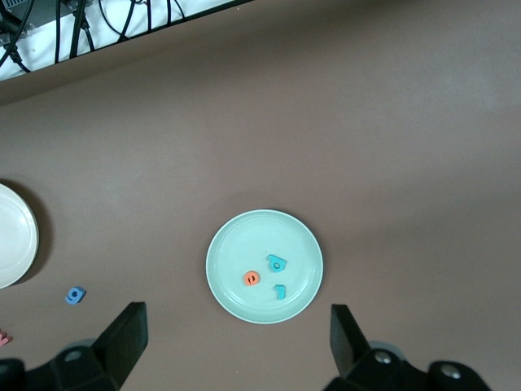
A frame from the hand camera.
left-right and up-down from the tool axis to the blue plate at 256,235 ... right 3 mm, then down 53 mm
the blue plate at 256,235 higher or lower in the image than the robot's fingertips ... higher
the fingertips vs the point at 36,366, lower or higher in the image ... higher
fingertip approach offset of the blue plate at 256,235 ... 383 mm
